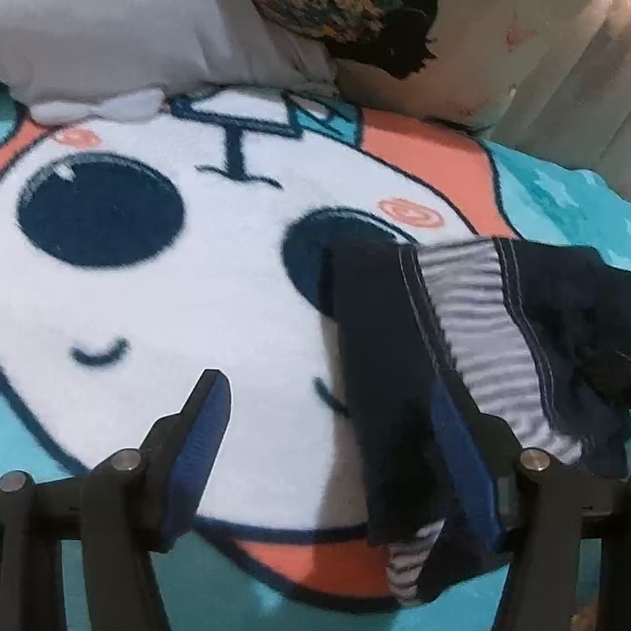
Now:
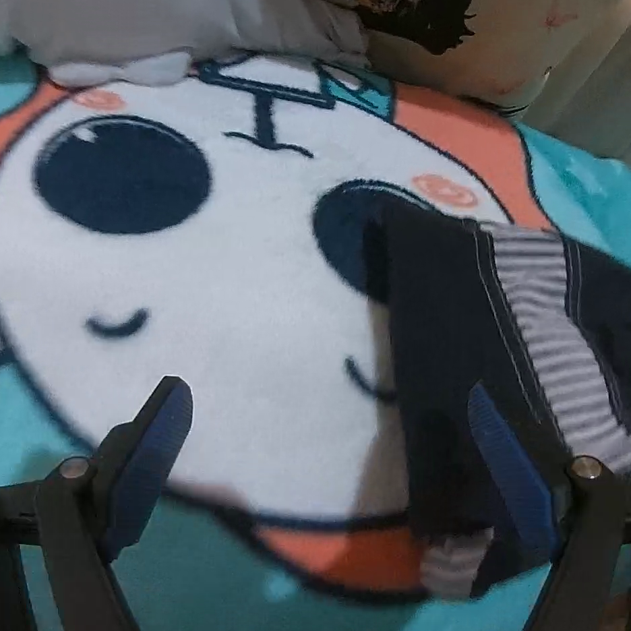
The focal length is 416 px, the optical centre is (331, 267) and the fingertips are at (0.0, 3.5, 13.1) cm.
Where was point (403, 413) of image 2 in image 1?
[357, 428]
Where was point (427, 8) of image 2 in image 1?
[389, 35]
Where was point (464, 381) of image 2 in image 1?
[411, 394]
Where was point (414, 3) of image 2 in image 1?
[376, 31]
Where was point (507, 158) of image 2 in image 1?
[475, 176]
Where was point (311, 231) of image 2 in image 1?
[280, 260]
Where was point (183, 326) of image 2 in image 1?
[160, 354]
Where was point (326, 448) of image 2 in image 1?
[296, 463]
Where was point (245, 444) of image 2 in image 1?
[221, 462]
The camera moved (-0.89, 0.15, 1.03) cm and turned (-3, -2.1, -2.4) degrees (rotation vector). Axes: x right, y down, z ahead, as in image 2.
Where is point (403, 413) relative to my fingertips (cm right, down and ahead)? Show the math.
Same point in image 1: (357, 428)
Lens distortion: too large to triangulate
Depth ≈ 14.7 cm
Right of the camera ≈ 2.7 cm
Down from the camera ≈ 5.4 cm
Offset = (right, down, depth) − fingertips = (2.7, 5.4, 14.7) − (0.0, 3.5, 13.1) = (2.7, 1.9, 1.6) cm
If I closed now, would that point be between the fingertips? no
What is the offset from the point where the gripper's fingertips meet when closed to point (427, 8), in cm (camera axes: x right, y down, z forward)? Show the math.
Same point in image 1: (389, 35)
Lens distortion: too large to triangulate
Depth ≈ 25.3 cm
Right of the camera ≈ 6.9 cm
Down from the camera ≈ -18.8 cm
Offset = (right, down, depth) − fingertips = (6.9, -18.8, 25.3) − (0.0, 3.5, 13.1) = (6.9, -22.3, 12.2) cm
If I closed now, would that point be between the fingertips? no
